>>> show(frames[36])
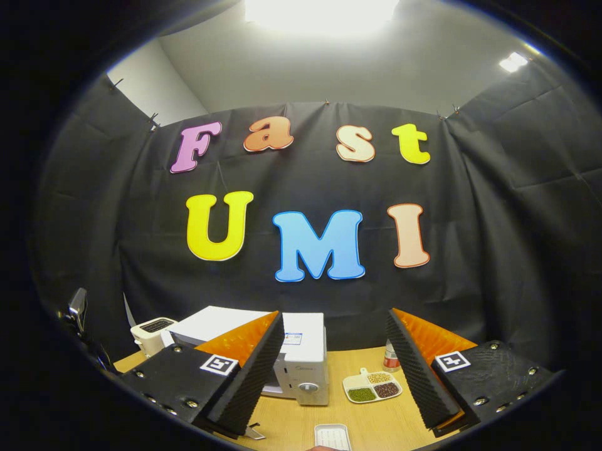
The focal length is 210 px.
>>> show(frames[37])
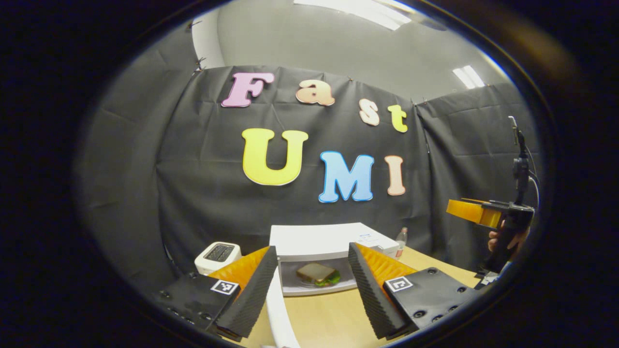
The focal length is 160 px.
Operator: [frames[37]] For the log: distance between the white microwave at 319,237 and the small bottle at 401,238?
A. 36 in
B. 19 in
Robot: B
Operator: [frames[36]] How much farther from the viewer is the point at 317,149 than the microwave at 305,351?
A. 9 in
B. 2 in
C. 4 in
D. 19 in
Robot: D
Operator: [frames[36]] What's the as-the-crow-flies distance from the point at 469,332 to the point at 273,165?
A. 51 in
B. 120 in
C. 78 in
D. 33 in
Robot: A
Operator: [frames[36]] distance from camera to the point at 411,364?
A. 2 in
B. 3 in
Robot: B
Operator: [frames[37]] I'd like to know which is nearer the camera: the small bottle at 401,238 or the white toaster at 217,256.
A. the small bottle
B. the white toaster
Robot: B
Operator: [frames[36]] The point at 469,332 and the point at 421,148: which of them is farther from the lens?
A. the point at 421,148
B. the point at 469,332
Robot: A
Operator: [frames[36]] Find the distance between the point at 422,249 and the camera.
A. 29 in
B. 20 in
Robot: A
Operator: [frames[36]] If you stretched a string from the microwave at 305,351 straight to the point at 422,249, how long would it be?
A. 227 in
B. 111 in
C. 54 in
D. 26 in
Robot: D
